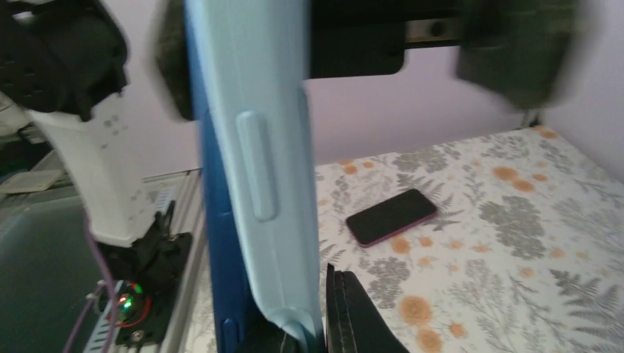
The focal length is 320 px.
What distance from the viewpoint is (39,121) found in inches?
11.25

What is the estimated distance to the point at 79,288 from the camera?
1.771 feet

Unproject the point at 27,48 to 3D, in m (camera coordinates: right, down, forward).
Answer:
(-0.208, -0.095, 0.228)

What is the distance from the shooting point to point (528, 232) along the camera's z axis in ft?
1.555

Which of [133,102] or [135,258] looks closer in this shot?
[135,258]

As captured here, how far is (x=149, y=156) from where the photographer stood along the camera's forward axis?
2.389ft

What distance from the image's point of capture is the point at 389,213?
542 millimetres

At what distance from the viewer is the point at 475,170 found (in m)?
0.597

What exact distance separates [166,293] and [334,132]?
454 mm

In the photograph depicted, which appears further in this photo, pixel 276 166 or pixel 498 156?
pixel 498 156

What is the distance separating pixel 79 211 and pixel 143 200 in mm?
457

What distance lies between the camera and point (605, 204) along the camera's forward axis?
1.599 ft

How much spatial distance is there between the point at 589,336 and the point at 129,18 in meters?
0.808

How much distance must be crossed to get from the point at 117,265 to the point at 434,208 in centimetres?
48.4

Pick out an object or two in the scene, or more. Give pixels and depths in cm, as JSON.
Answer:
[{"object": "case", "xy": [272, 184], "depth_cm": 5.6}, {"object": "phone", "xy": [391, 217], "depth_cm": 53.5}]

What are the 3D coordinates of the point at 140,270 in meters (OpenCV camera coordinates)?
(-0.242, 0.128, 0.441)

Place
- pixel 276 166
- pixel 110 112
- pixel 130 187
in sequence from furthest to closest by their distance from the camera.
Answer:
pixel 130 187 > pixel 110 112 > pixel 276 166

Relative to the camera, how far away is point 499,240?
1.552 feet
